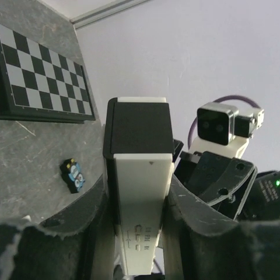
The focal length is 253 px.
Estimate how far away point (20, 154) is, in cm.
44.5
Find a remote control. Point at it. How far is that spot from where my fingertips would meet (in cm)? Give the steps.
Where the fingertips would meet: at (139, 172), depth ≈ 14.9 cm
Remote control: at (139, 175), depth ≈ 9.0 cm
Ahead = object depth − fingertip depth = 9.0 − 14.9 = -5.9 cm
Right of the fingertips ≈ 0.1 cm
Down from the fingertips ≈ -0.6 cm
Straight-line distance = √(ahead² + right² + down²) = √((-5.9)² + 0.1² + (-0.6)²) = 5.9 cm
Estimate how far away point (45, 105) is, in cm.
48.9
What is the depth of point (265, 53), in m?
0.733
